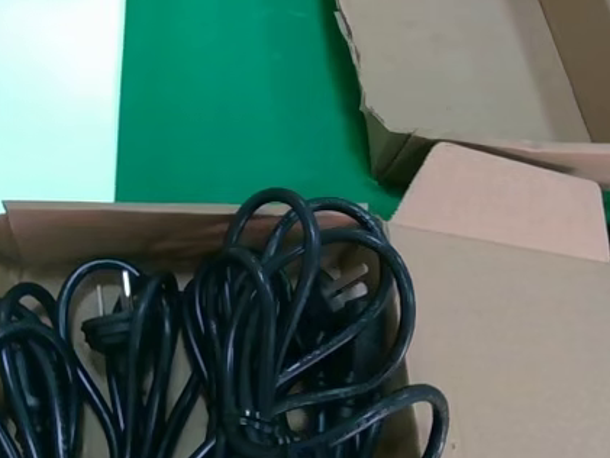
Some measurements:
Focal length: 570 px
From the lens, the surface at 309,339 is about 274 mm away.
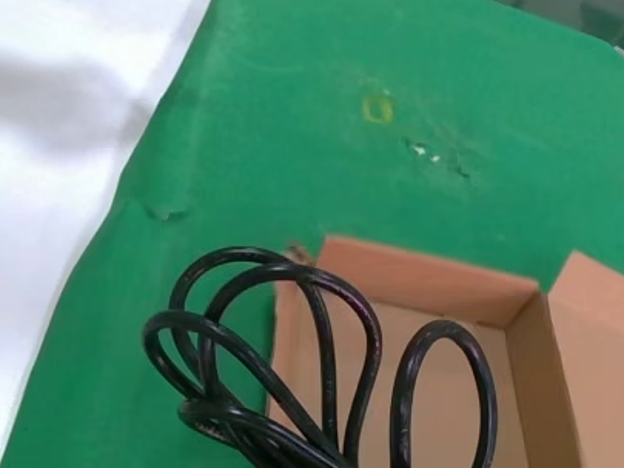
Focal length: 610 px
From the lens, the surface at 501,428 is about 423 mm away.
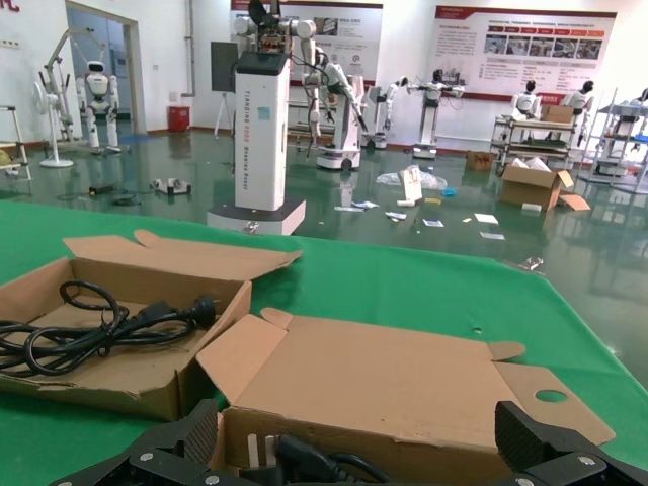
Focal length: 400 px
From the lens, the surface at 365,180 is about 4987 mm away.
